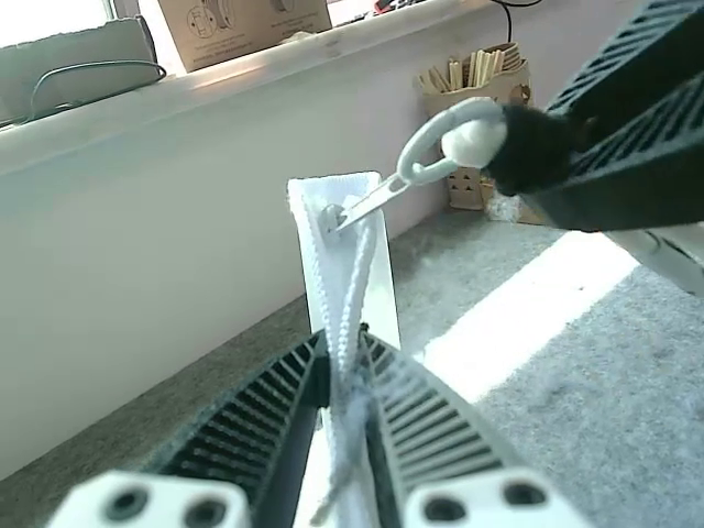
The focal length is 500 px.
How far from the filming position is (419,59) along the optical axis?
668 mm

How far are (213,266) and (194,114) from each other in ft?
0.546

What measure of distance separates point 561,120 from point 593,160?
0.013m

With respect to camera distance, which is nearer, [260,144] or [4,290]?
[4,290]

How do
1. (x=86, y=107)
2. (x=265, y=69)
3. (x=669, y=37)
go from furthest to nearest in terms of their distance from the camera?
(x=265, y=69) → (x=86, y=107) → (x=669, y=37)

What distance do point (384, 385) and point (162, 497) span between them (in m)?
0.049

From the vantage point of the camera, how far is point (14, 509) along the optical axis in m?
0.432

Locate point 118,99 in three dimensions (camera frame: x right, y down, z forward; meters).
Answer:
(-0.211, -0.149, 0.450)

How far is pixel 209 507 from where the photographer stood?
2.93 inches

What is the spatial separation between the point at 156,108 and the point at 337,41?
0.209 meters

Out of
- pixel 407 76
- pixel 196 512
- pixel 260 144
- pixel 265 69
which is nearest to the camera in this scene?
pixel 196 512

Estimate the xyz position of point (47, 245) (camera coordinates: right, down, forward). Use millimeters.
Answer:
(-288, -18, 473)

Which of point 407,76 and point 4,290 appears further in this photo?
point 407,76

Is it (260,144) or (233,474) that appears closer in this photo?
(233,474)

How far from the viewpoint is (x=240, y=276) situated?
591 mm

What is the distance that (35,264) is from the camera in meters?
0.470

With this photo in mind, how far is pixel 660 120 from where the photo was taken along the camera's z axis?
0.291 feet

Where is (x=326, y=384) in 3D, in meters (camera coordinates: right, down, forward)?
(-0.006, 0.030, 0.123)

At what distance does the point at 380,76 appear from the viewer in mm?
638

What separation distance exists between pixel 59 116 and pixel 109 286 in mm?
174

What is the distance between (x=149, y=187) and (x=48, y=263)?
0.387ft

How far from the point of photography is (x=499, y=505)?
0.232ft

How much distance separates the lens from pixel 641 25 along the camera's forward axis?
0.104m
